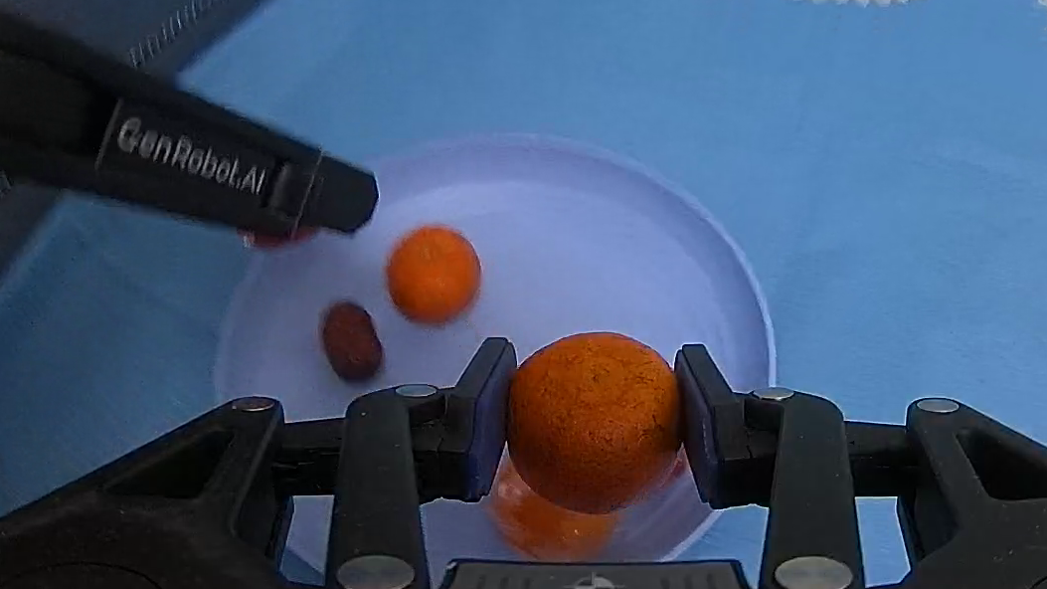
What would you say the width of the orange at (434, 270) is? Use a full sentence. Side to side, the width of the orange at (434, 270) is about 3.6 cm.
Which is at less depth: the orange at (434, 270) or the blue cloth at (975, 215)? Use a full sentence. Between the orange at (434, 270) and the blue cloth at (975, 215), the lens is nearest to the orange.
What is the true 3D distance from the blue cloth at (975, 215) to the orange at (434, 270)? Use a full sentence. The blue cloth at (975, 215) and the orange at (434, 270) sit about 24.7 cm from each other.
